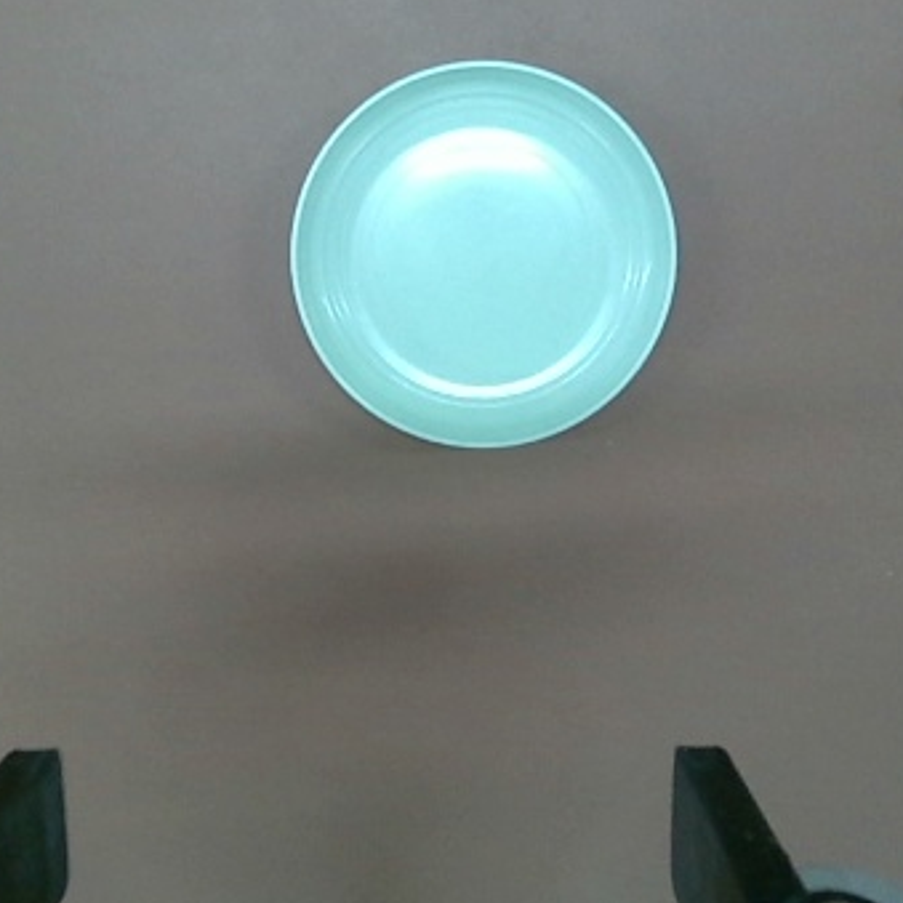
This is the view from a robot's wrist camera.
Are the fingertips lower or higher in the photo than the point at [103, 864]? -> higher
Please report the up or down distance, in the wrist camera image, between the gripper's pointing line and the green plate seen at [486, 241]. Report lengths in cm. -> 10.1 centimetres up
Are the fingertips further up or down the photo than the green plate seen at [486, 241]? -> down
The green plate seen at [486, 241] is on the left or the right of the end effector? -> right
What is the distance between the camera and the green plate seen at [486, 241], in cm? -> around 54.4 centimetres
